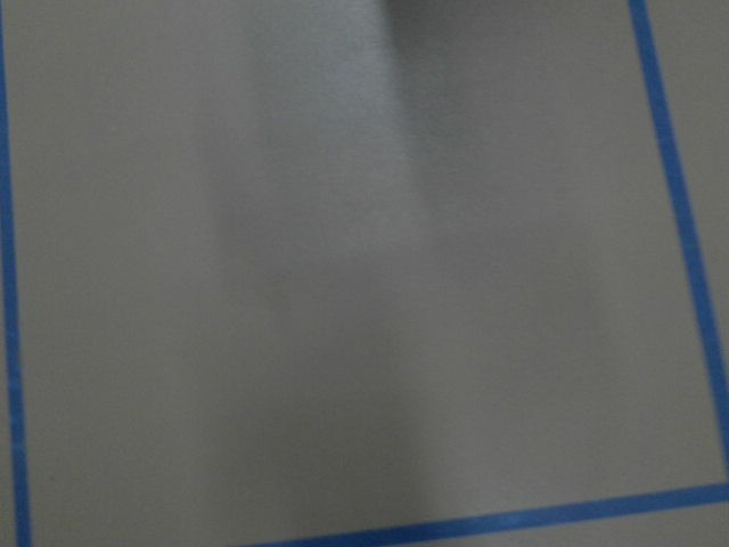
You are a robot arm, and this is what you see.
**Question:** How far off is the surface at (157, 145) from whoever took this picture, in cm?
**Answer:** 32.8 centimetres.

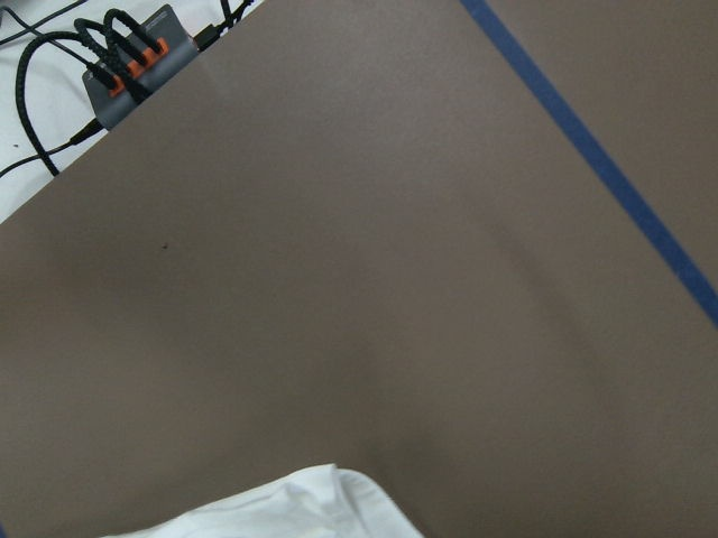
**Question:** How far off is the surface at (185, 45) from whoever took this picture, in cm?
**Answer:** 38.2 centimetres.

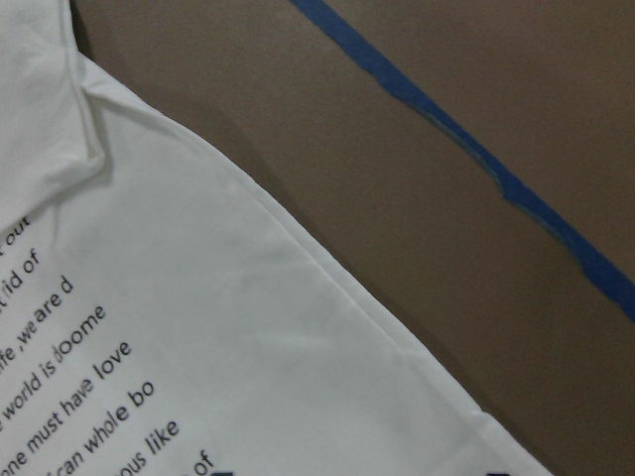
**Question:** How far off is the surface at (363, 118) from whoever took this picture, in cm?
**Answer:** 19.9 centimetres.

